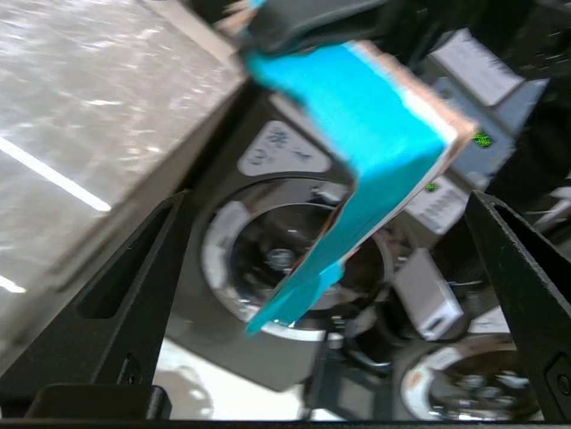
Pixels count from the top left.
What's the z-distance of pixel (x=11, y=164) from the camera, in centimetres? Looks like 39.2 centimetres.
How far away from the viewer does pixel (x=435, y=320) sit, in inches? Roughly 18.2 inches from the viewpoint.
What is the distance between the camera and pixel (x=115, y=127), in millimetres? I'd say 510 millimetres.
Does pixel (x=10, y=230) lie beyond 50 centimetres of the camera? No
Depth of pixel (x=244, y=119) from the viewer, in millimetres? It's about 781 millimetres away.
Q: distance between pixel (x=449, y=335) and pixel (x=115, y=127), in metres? Somewhere around 0.507 metres.
